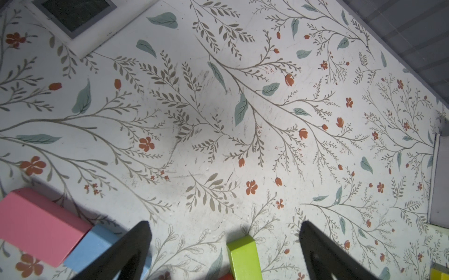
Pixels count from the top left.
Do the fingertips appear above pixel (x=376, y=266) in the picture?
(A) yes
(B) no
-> A
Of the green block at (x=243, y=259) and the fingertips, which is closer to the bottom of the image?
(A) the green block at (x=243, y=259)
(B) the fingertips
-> A
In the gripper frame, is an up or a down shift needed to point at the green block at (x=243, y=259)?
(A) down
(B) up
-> A
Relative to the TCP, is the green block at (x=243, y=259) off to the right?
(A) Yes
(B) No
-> A
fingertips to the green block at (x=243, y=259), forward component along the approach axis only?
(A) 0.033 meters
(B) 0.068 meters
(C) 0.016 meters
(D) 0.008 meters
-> A
